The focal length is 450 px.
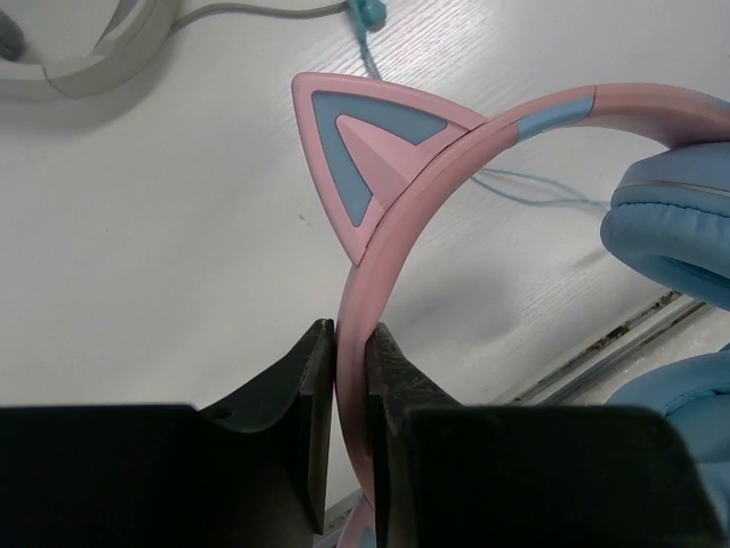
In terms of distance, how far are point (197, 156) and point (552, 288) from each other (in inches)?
10.59

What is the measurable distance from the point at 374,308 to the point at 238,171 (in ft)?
0.738

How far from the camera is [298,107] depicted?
11.5cm

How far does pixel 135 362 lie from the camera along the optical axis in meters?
0.322

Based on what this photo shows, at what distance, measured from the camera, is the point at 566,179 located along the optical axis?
31.6 cm

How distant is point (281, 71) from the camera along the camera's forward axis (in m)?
0.307

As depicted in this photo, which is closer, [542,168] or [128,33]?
[128,33]

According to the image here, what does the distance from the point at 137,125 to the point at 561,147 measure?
298mm

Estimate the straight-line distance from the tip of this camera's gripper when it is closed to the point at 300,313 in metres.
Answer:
0.177

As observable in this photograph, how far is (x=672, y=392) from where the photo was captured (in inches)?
6.46

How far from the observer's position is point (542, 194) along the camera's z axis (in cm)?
31.6

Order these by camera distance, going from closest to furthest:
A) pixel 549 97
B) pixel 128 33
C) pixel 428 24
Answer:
pixel 549 97 → pixel 128 33 → pixel 428 24

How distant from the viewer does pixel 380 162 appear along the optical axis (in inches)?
4.67

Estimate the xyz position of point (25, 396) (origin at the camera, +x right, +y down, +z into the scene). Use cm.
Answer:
(-25.0, 8.5, 32.2)

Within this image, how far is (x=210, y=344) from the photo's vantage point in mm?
322

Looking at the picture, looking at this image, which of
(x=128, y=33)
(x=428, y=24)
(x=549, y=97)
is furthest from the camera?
(x=428, y=24)

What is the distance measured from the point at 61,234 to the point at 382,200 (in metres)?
0.294

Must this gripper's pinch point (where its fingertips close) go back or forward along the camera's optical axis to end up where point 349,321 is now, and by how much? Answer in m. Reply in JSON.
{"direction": "back", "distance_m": 0.025}

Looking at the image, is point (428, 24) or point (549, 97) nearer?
point (549, 97)

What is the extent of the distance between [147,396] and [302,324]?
126 mm

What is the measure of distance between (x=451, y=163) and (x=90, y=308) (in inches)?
11.91

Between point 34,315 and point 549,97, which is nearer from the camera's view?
point 549,97

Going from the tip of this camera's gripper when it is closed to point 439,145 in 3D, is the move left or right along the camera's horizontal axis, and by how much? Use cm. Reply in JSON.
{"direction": "right", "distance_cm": 2.5}

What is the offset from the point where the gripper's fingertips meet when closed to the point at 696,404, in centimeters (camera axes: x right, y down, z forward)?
(12.2, 2.8, 0.7)

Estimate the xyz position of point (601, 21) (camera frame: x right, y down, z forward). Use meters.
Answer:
(0.162, -0.180, 0.307)

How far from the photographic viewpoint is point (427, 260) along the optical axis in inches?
12.56

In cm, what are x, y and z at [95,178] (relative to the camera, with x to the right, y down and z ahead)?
(-19.2, -7.1, 31.0)
